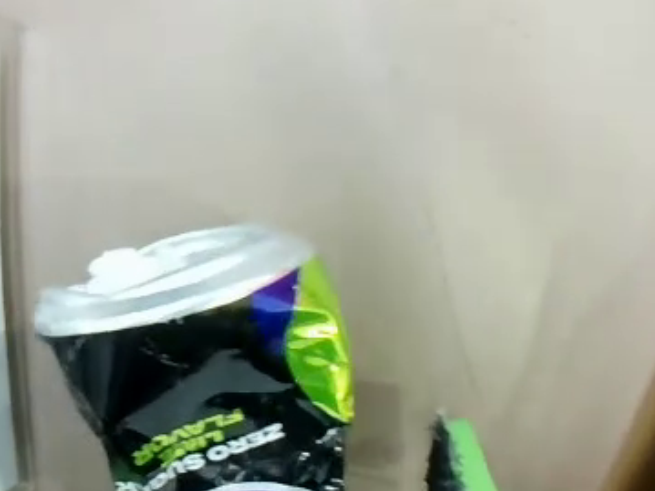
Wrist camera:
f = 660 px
Please report the distance between the lens and point (584,455). Use a full sentence.
The distance between the lens and point (584,455) is 16.9 cm.
In this picture, how far from the camera is the point at (219,453)? Use a full sentence.
The point at (219,453) has a depth from the camera of 10.3 cm.
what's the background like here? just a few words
a plain beige surface
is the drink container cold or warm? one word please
unknown
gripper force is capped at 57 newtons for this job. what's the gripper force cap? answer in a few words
57 newtons
What's the camera depth reading for point (114,258)? Use a full sentence.
The scene depth at point (114,258) is 10.5 cm.
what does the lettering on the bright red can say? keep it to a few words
the can is mostly black, not red
